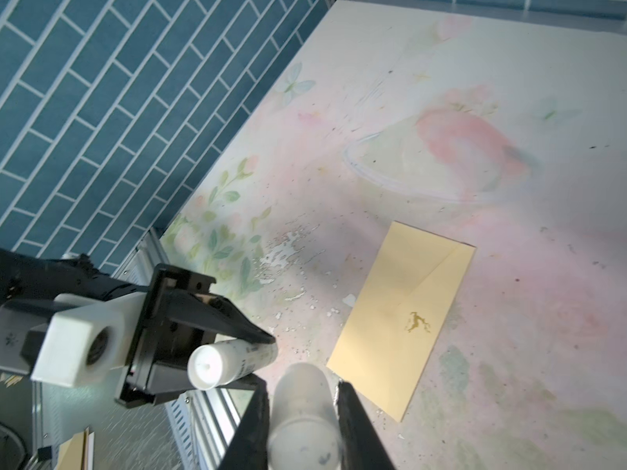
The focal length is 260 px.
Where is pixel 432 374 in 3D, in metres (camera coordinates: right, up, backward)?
(0.141, -0.157, -0.320)

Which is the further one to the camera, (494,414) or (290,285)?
(290,285)

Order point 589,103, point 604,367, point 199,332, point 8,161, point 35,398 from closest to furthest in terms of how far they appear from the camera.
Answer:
1. point 199,332
2. point 604,367
3. point 589,103
4. point 8,161
5. point 35,398

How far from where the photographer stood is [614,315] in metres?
0.273

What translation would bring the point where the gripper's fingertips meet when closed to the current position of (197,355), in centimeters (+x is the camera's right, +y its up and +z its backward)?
(-6.5, -1.5, -6.3)

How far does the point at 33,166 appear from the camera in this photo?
494 mm

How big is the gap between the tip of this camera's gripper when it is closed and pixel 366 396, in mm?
295

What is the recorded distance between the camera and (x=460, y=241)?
1.173 feet

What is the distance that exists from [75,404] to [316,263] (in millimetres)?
707

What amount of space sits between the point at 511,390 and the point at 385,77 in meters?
0.486

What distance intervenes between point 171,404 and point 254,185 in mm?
434

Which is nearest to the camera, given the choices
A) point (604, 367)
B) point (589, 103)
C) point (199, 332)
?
point (199, 332)

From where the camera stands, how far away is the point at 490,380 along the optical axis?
0.969 ft

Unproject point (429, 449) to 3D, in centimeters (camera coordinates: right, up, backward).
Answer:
(13.0, -22.6, -29.6)

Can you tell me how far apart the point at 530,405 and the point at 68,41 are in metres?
0.817

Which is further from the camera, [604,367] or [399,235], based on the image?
[399,235]

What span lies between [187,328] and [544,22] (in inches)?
23.97

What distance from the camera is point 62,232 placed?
57.7cm

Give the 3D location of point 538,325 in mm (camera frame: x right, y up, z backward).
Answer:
(242, -92, -295)

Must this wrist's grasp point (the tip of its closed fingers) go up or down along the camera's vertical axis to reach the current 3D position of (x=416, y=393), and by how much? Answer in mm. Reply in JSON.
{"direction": "down", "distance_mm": 125}

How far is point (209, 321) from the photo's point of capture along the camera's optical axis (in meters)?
0.190

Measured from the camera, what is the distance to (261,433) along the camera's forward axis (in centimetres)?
6.9

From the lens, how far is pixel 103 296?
0.227 m

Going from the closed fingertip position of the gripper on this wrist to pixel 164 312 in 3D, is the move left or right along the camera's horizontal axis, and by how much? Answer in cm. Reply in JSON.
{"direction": "left", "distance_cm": 10.6}

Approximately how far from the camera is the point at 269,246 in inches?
19.61

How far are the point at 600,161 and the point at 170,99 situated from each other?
2.385 ft
